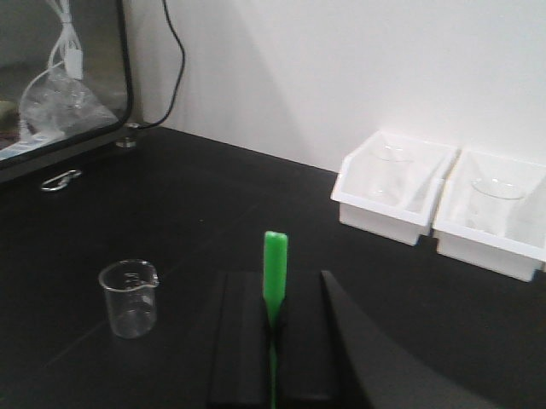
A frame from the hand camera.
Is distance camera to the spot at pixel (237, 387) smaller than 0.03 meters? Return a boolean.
False

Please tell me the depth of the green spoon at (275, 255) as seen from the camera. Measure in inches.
Along the camera's viewing axis, the green spoon at (275, 255) is 4.0 inches out.

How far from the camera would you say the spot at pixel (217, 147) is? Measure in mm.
Measured from the camera, the spot at pixel (217, 147) is 1031 millimeters away.

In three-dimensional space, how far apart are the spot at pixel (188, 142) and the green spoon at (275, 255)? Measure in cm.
The distance of the spot at pixel (188, 142) from the green spoon at (275, 255) is about 98.2 centimeters.

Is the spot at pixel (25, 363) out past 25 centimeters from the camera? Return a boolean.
True

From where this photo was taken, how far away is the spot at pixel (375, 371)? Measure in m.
The distance from the camera to the spot at pixel (375, 371) is 0.073 meters.

